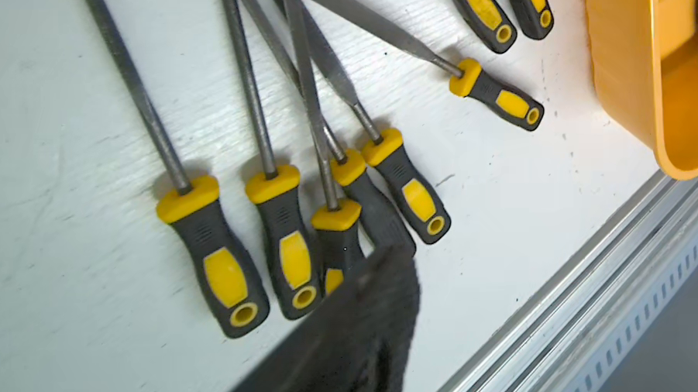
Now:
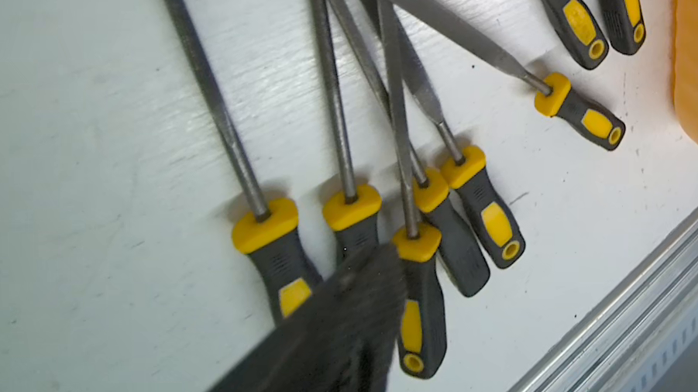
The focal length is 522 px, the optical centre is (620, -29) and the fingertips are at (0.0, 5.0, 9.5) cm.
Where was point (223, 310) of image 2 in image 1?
[153, 283]
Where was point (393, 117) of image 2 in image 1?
[306, 98]
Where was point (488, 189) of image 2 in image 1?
[408, 167]
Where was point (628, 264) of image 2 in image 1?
[568, 248]
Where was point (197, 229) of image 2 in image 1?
[123, 205]
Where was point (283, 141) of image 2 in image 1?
[203, 122]
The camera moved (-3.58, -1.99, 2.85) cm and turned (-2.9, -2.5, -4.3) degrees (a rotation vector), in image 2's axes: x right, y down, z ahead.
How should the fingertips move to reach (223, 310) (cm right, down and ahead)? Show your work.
In image 1: (153, 283)
Lens distortion: small
With the camera's turn undone = (153, 283) rotated by (2.9, 2.5, 4.3) degrees = (184, 205)
Shift in y = 205 - 310 = -105 px
Pixels from centre = 205 - (-29) = 234 px
Depth = (focal length · move down - pixels from centre · move ahead) / shift = (522 · (-1.99) - 234 · 2.85) / (-105) = (-1038.78 - 666.9) / (-105) = -1705.68 / (-105) = 16.2 cm
Right of the camera ≈ -12.3 cm
Down from the camera ≈ 9.9 cm
Offset = (right, down, depth) - fingertips = (-12.3, 9.9, 16.2) - (0.0, 5.0, 9.5) = (-12.3, 4.9, 6.7) cm
Is that point where the fingertips would close? no
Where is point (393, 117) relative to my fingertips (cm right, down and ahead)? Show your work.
In image 1: (306, 98)
Lens distortion: small
With the camera's turn undone = (306, 98) rotated by (2.9, 2.5, 4.3) degrees = (332, 45)
Shift in y = 45 - 117 = -72 px
Pixels from centre = 45 - (-29) = 74 px
Depth = (focal length · move down - pixels from centre · move ahead) / shift = (522 · (-1.99) - 74 · 2.85) / (-72) = (-1038.78 - 210.9) / (-72) = -1249.68 / (-72) = 17.4 cm
Right of the camera ≈ -7.6 cm
Down from the camera ≈ 4.6 cm
Offset = (right, down, depth) - fingertips = (-7.6, 4.6, 17.4) - (0.0, 5.0, 9.5) = (-7.6, -0.4, 7.9) cm
Is that point where the fingertips would close? no
